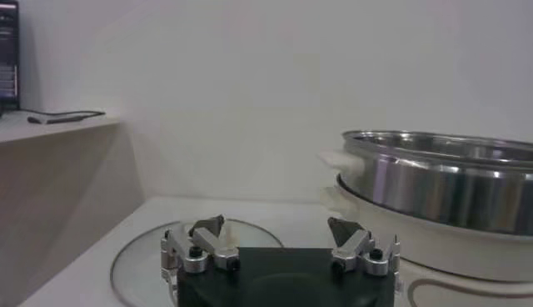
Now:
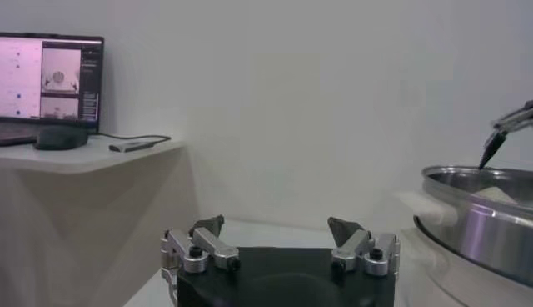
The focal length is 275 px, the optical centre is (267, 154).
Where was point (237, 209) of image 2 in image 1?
[182, 186]
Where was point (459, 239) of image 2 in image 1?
[366, 185]
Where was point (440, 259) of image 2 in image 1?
[354, 207]
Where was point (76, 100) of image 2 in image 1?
out of view
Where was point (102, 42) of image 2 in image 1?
[16, 6]
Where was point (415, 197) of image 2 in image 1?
[335, 154]
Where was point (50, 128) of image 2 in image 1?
out of view
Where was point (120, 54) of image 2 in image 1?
[40, 21]
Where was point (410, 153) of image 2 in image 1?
[345, 124]
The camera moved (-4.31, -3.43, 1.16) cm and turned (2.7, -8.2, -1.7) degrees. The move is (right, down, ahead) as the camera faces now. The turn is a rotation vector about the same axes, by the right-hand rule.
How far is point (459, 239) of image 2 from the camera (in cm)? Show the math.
In image 1: (366, 185)
Lens distortion: small
Corrected for the turn = (366, 185) rotated by (-2.7, 8.2, 1.7) degrees = (413, 204)
Parallax in x = 413 - 459 = -46 px
Pixels from centre = 413 - 267 = 146 px
Depth = (focal length * move right - pixels from centre * move ahead) / parallax = (275 * (-4.31) - 146 * 1.16) / (-46) = (-1185.25 - 169.36) / (-46) = -1354.61 / (-46) = 29.4 cm
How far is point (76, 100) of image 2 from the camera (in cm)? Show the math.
In image 1: out of view, so can't triangulate
Estimated depth ≈ 70.3 cm
